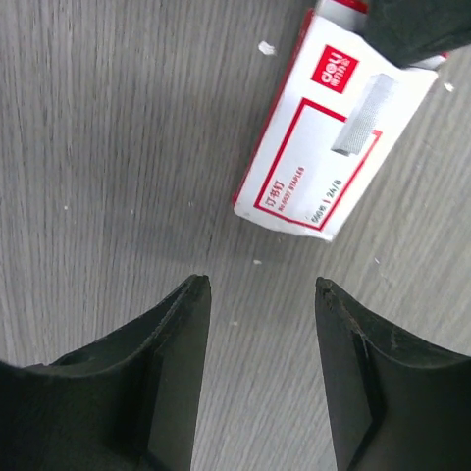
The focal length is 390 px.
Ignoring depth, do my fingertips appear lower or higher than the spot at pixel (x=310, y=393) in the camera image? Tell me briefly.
In the camera image, the fingertips appear higher than the spot at pixel (x=310, y=393).

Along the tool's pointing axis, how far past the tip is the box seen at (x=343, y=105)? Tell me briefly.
21 millimeters or so.

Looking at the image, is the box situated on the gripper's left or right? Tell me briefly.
From what I can see, right.

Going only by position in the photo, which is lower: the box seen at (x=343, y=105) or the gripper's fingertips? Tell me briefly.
In the photo, the gripper's fingertips appear lower than the box seen at (x=343, y=105).

